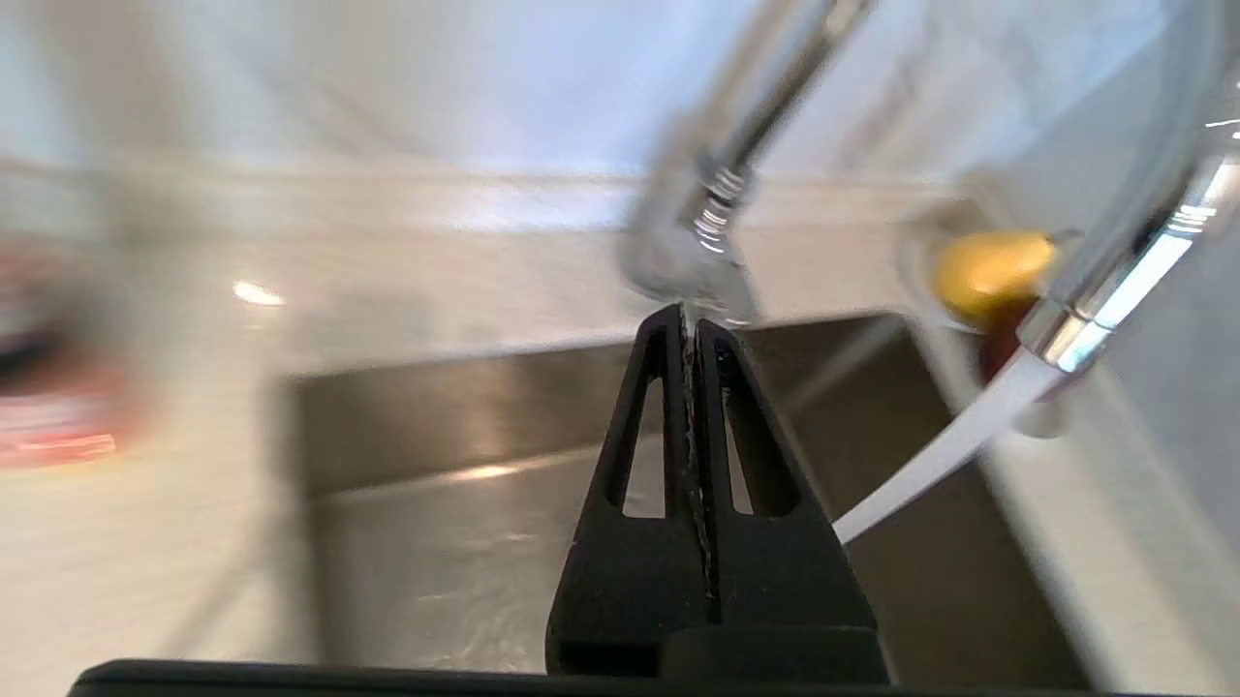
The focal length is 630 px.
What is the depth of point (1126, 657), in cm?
44.6
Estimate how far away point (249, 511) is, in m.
0.301
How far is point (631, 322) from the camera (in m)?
0.450
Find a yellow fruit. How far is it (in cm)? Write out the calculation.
Pixel: (992, 262)
Edges: (971, 234), (1016, 298)
Apparent span = sqrt((1016 - 971)^2 + (298 - 234)^2) = 78 px
True span ≈ 7.0 cm
Distance = focal length * true span / apparent span = 630 * 7.0 / 78 = 56.5 cm
